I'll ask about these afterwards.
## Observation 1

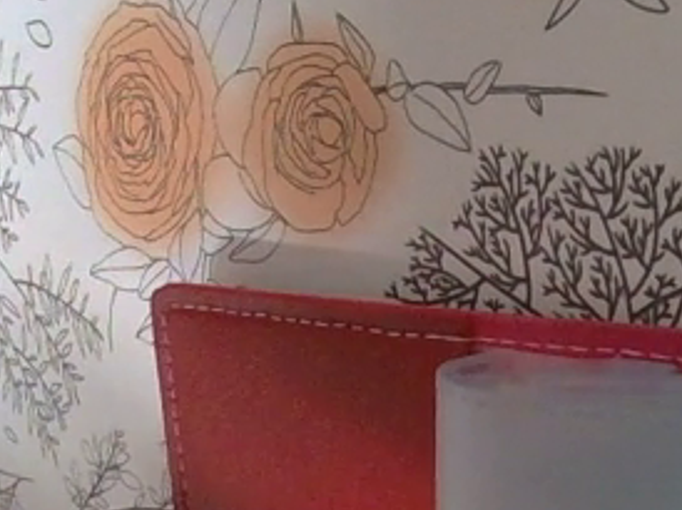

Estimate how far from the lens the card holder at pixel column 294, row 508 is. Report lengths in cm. 13.6
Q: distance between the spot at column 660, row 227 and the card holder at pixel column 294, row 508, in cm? 6.6
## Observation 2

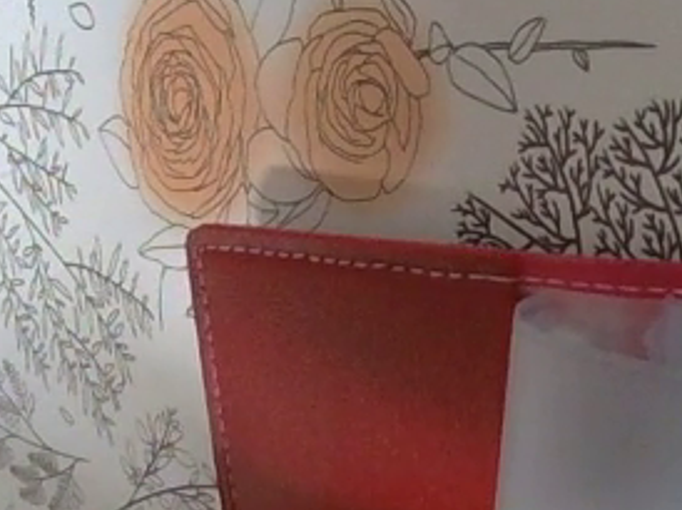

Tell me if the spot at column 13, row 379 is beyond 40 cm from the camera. No.
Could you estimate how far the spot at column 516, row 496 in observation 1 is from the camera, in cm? 10.2
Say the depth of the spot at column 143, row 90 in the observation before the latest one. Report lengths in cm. 16.5
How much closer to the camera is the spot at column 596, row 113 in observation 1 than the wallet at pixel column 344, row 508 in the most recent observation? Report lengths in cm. 3.3
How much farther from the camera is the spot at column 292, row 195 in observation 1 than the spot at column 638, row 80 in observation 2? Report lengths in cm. 3.7
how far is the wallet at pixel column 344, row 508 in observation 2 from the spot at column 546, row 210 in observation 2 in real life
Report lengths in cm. 5.4
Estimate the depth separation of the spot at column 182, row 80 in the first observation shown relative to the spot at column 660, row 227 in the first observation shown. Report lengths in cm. 5.6
